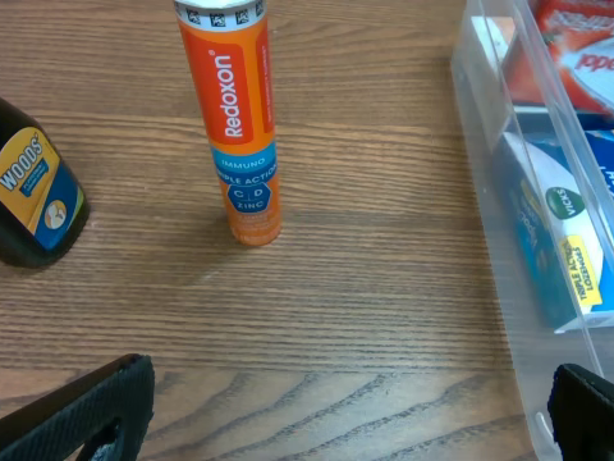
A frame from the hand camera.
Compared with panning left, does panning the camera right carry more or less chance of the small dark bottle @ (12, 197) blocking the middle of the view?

less

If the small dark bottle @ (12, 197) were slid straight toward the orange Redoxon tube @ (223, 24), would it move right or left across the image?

right

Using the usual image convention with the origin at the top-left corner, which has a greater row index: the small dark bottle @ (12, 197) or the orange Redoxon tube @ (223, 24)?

the small dark bottle

